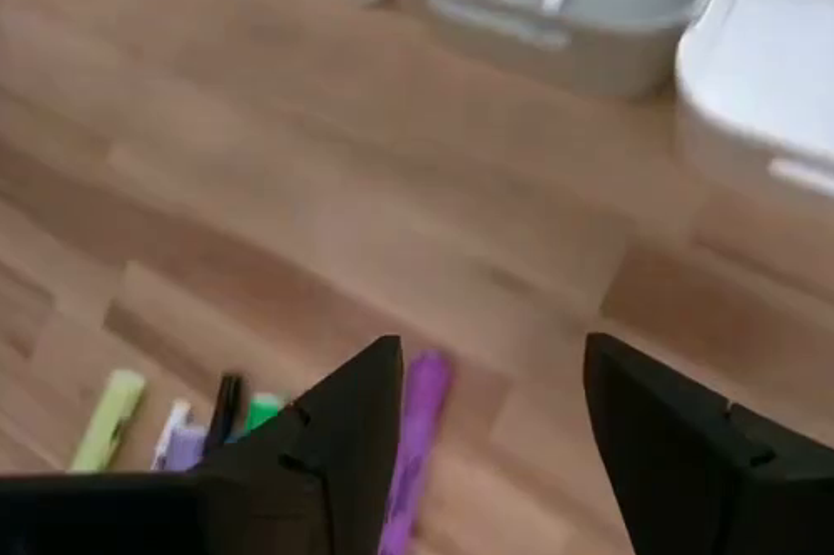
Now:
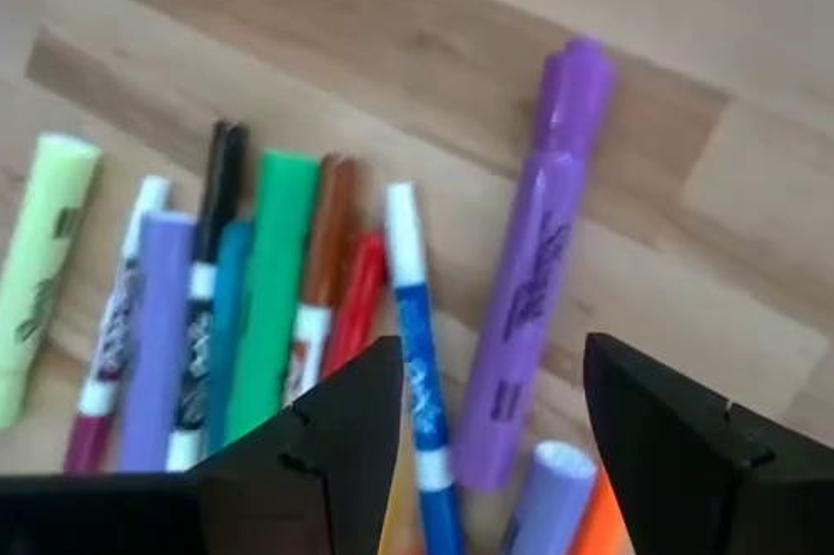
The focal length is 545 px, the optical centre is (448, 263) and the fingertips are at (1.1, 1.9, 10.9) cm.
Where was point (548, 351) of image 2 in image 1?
[416, 530]
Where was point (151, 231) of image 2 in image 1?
[178, 439]
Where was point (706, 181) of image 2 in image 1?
[503, 429]
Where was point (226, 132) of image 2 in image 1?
[230, 376]
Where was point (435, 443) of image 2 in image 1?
out of view
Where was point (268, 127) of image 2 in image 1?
[256, 374]
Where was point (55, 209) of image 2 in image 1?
[116, 417]
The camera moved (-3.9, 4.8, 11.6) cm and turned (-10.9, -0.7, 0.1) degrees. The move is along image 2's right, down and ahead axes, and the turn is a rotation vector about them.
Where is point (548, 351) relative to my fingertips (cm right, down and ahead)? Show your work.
Match in image 1: (416, 530)
Lens distortion: small
Without the rotation = (416, 530) rotated by (10.9, 0.7, -0.1) degrees = (425, 411)
Shift in x = 425 - 548 = -123 px
Pixels from centre = 425 - 448 = -23 px
Depth = (focal length * move right - pixels from centre * move ahead) / shift = (545 * (-3.9) - (-23) * 11.6) / (-123) = (-2125.5 - (-266.8)) / (-123) = -1858.7 / (-123) = 15.1 cm
Right of the camera = (x - centre x) * depth / focal length = (548 - 448) * 15.1 / 545 = 2.8 cm
Down from the camera = (y - centre y) * depth / focal length = (351 - 263) * 15.1 / 545 = 2.4 cm
Offset = (right, down, depth) - fingertips = (2.8, 2.4, 15.1) - (1.1, 1.9, 10.9) = (1.7, 0.5, 4.2) cm
Between the fingers? no
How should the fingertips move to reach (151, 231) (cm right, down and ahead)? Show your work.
Match in image 1: (178, 439)
Lens distortion: small
Without the rotation = (178, 439) rotated by (10.9, 0.7, -0.1) degrees = (197, 330)
Shift in y = 330 - 231 = 99 px
Pixels from centre = 330 - 263 = 67 px
Depth = (focal length * move down - pixels from centre * move ahead) / shift = (545 * 4.8 - 67 * 11.6) / 99 = (2616 - 777.2) / 99 = 1838.8 / 99 = 18.6 cm
Right of the camera ≈ -10.3 cm
Down from the camera ≈ -1.1 cm
Offset = (right, down, depth) - fingertips = (-10.3, -1.1, 18.6) - (1.1, 1.9, 10.9) = (-11.4, -3.0, 7.7) cm
Between the fingers? no
